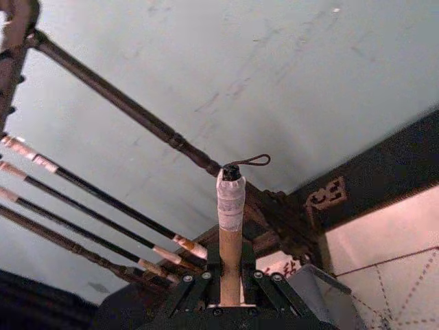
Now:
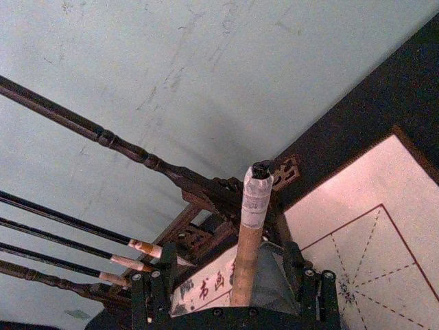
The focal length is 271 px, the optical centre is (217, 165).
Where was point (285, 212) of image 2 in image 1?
[327, 234]
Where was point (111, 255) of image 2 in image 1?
[153, 245]
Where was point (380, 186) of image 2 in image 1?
[438, 228]
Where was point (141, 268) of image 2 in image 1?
[178, 262]
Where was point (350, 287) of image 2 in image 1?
[392, 323]
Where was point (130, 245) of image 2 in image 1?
[175, 240]
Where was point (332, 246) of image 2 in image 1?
[376, 278]
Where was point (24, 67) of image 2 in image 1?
[101, 59]
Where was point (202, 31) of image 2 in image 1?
[275, 46]
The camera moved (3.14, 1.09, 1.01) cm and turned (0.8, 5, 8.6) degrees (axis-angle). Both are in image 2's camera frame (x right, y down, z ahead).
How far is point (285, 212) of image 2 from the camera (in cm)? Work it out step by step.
Same point in image 1: (327, 234)
Lens distortion: small
Without the rotation = (327, 234) rotated by (-0.8, -5, -8.6) degrees = (310, 221)
Disparity in x = 310 − 285 = 25 px
Pixels from centre = 310 − 217 = 93 px
Depth = (focal length × move right − pixels from centre × move ahead) ÷ disparity = (271 × 3.14 − 93 × 1.01) ÷ 25 = (850.94 − 93.93) ÷ 25 = 757.01 ÷ 25 = 30.3 cm
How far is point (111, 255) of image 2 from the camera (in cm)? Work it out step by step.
Same point in image 1: (153, 245)
Lens distortion: small
Without the rotation = (153, 245) rotated by (-0.8, -5, -8.6) degrees = (141, 262)
Disparity in x = 141 − 111 = 30 px
Pixels from centre = 141 − 217 = -76 px
Depth = (focal length × move right − pixels from centre × move ahead) ÷ disparity = (271 × 3.14 − (-76) × 1.01) ÷ 30 = (850.94 − (-76.76)) ÷ 30 = 927.7 ÷ 30 = 30.9 cm
